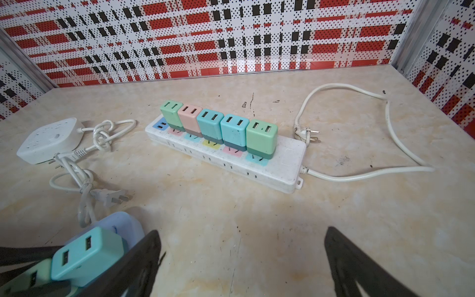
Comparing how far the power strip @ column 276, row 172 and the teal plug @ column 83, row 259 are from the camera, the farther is the power strip.
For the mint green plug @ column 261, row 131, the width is 4 centimetres.
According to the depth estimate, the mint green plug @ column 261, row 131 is 22 centimetres from the camera.
